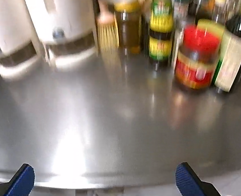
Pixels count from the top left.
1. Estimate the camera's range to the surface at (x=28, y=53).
~16.8 inches
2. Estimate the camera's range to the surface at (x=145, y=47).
~16.7 inches
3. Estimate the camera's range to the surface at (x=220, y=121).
~11.1 inches
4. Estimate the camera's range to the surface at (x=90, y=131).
~11.1 inches
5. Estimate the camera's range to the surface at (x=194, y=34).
~11.0 inches
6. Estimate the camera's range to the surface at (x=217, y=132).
~10.4 inches
